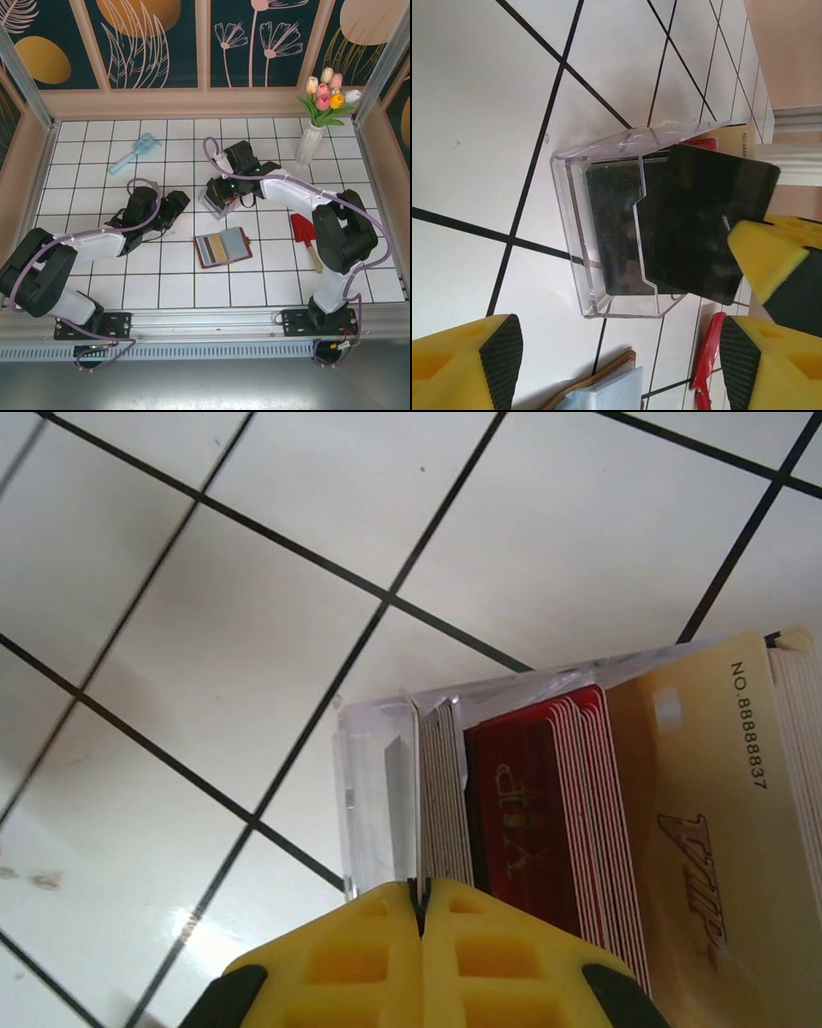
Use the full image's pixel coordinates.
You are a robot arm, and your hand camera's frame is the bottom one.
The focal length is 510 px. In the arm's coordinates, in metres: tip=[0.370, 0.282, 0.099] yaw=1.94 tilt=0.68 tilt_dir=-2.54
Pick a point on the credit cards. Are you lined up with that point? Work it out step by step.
Credit cards: pixel (539, 810)
Spot straight below the gripper: (466, 870)
Error right in the image: about 0.023 m
Error up in the image: about 0.018 m
Image right, in the arm's axes = (cos(yaw), sin(yaw)) = (cos(1.94), sin(1.94)) = (-0.361, 0.933)
Image up, in the arm's axes = (-sin(yaw), cos(yaw)) = (-0.933, -0.361)
Move = error right * image right + error up * image up = 0.023 * (-0.361, 0.933) + 0.018 * (-0.933, -0.361) = (-0.025, 0.015) m
Target = tip + move = (0.370, 0.282) + (-0.025, 0.015) = (0.345, 0.297) m
Distance to move = sqrt((-0.025)^2 + 0.015^2) = 0.029 m
Lined up (within 0.02 m)? 0.029 >= 0.02, so no
